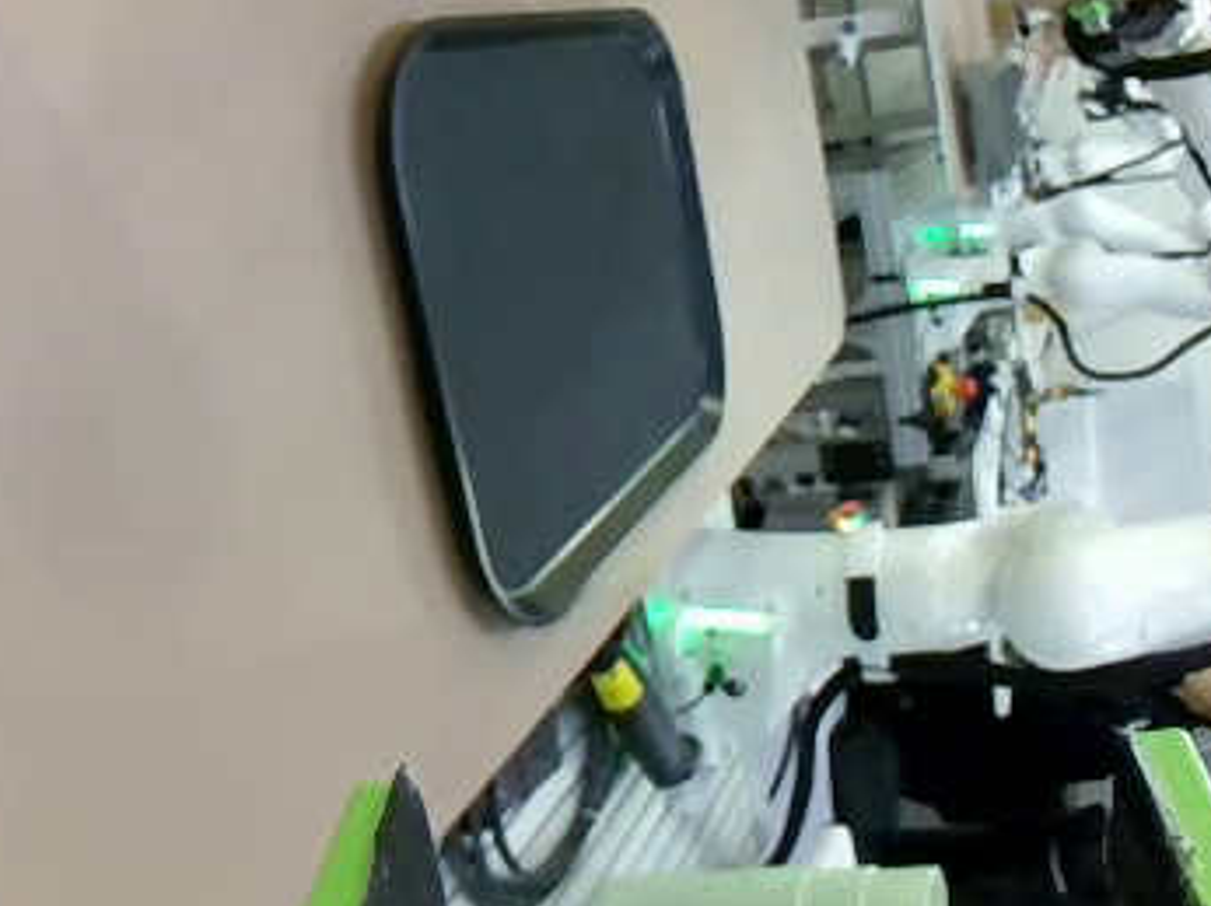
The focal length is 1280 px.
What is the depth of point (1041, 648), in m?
0.960
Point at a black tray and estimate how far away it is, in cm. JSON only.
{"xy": [544, 201], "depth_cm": 61.3}
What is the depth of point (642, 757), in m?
0.944
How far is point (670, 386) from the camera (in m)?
0.744
